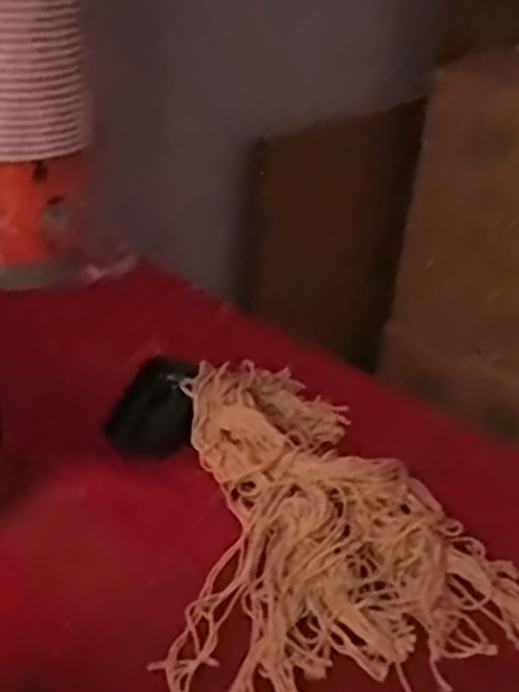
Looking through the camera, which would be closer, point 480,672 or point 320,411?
point 480,672

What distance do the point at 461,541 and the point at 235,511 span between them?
0.503ft

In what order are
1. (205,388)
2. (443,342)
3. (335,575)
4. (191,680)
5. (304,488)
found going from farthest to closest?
(443,342) > (205,388) > (304,488) > (335,575) > (191,680)

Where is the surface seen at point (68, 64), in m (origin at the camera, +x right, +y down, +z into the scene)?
(-0.158, -0.232, 0.737)

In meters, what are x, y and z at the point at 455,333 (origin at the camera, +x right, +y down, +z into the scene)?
(0.182, -0.010, 0.786)

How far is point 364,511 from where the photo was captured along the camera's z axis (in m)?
0.56

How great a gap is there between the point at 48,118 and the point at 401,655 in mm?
531

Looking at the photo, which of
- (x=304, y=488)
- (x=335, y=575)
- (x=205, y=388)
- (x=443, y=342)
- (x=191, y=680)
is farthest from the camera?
(x=443, y=342)

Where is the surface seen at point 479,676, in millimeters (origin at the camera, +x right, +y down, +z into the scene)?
(127, 191, 467)

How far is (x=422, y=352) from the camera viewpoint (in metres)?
0.83

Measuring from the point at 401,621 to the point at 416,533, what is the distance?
0.215 ft

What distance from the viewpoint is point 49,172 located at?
0.77 m

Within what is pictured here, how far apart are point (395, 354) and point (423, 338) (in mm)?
37

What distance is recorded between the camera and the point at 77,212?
78.9 cm

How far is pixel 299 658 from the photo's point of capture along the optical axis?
466 mm

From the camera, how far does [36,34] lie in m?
0.72

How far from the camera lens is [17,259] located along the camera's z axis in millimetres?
798

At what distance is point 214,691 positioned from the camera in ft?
1.46

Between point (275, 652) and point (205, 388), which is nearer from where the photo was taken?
point (275, 652)

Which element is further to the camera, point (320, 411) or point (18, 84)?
point (18, 84)

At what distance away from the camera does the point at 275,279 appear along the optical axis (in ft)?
2.83

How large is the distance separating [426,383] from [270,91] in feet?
1.04

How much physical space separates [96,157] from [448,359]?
383mm
